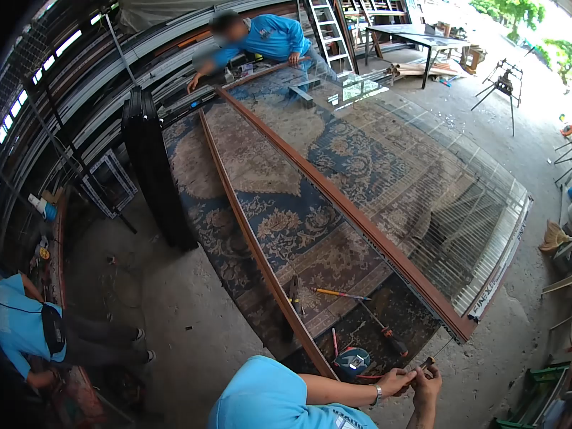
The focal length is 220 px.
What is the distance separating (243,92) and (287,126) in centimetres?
62.3

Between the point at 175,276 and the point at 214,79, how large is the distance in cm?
166.7

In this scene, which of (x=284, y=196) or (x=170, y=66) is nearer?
(x=284, y=196)

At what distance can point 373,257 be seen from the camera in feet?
2.09

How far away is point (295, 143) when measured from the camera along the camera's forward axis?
0.97 meters

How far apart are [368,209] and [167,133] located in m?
1.32

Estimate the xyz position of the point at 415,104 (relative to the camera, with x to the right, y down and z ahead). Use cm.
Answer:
(154.8, -136.0, 211.6)

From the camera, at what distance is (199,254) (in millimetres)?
1556

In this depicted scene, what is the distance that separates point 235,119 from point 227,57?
2.389 ft

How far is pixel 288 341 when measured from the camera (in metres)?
0.55

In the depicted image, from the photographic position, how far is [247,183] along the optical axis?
88.6 cm

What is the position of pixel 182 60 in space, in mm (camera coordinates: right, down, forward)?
(-1239, -1707, 1844)

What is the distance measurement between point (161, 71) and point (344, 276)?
8.270ft

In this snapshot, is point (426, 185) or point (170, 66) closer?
point (426, 185)

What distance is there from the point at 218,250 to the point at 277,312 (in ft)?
0.97

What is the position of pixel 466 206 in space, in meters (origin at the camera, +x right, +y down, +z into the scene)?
(0.657, -0.029, 0.608)

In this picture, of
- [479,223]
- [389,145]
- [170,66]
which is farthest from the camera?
[170,66]

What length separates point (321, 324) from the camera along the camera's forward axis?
1.839 ft

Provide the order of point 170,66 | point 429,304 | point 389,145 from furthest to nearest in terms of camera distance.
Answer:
point 170,66 → point 389,145 → point 429,304

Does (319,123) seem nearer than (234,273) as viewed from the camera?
No

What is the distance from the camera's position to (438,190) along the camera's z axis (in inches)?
26.24

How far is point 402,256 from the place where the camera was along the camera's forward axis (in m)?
0.56

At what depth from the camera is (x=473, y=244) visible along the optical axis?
1.829 feet
